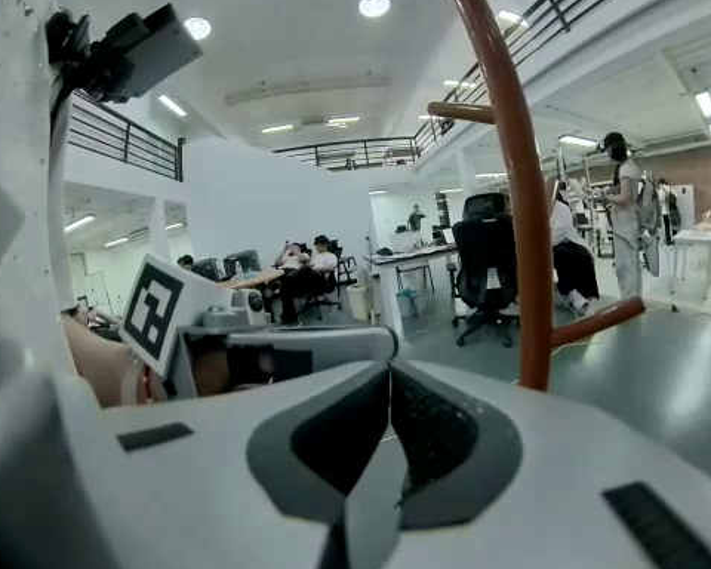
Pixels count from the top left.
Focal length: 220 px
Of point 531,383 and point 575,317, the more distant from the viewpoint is point 575,317.
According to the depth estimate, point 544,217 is 13cm from the camera.
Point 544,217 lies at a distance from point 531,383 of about 16cm.
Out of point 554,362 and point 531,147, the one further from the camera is point 554,362.
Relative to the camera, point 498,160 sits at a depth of 422cm.
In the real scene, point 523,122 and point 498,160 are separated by 599cm, point to point.
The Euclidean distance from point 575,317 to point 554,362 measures 72cm.
